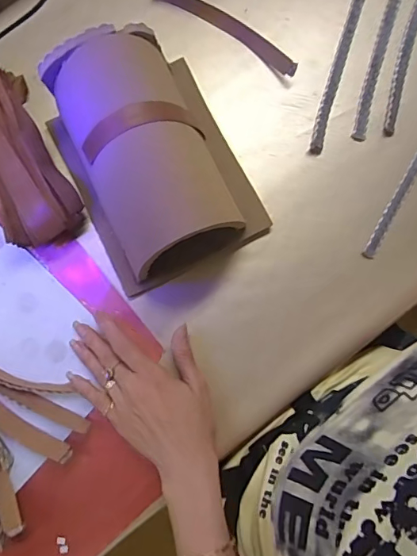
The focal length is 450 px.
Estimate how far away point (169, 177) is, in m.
0.36
